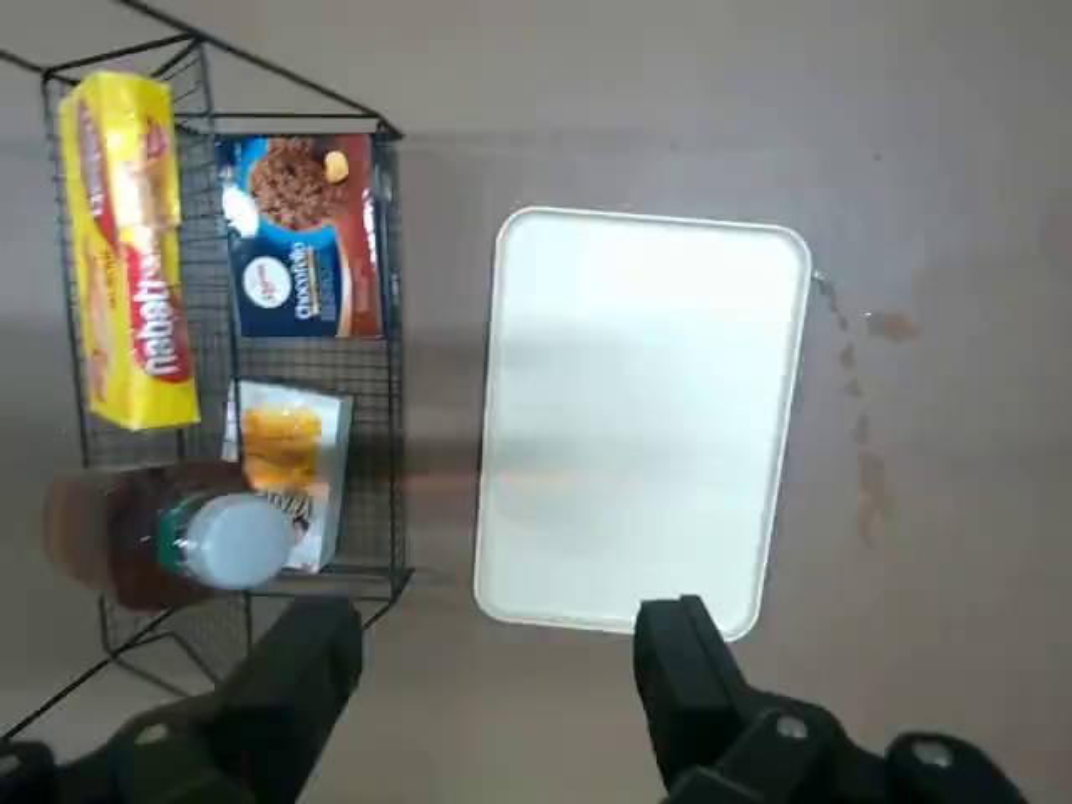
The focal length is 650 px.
Find the distance between the yellow-and-red packet at column 129, row 252 and the camera. Report lengths in cm. No need to be exact. Say it as you would aloud.
=> Thirty-six centimetres.
Find the distance between the cream tray at column 637, row 421 and the camera. Report lengths in cm. No need to be exact. Say it as you would aloud.
=> Fifty-eight centimetres.
Find the distance between the Oriental Leaf beverage at column 185, row 535 and the camera. Report lengths in cm. No need to be exact. Say it as you would aloud.
=> Twenty-eight centimetres.
Before the grasp: does the cream tray at column 637, row 421 fit within a 11 centimetres grip aperture? Write 1 for yes and 0 for no.
=> 0
What is the maximum extent of the cream tray at column 637, row 421? Report lengths in cm. No need to be exact. Say it as you would aloud.
=> Thirty-nine centimetres.
